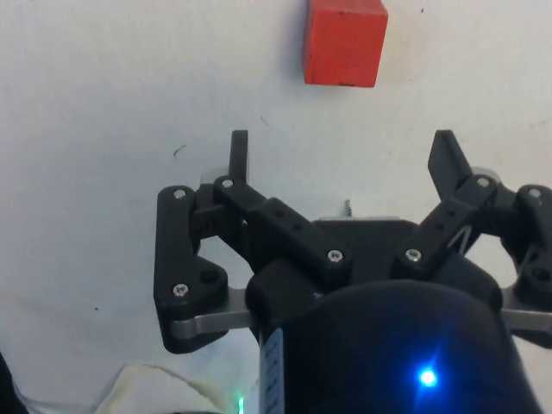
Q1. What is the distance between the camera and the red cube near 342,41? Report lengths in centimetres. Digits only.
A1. 34.4

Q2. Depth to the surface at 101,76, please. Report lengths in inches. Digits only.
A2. 16.1

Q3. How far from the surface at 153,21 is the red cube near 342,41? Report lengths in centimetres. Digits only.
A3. 14.2

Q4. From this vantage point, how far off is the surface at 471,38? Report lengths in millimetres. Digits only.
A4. 394

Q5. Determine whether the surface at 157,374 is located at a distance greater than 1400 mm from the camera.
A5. No.

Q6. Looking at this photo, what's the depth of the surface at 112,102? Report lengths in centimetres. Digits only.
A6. 42.0

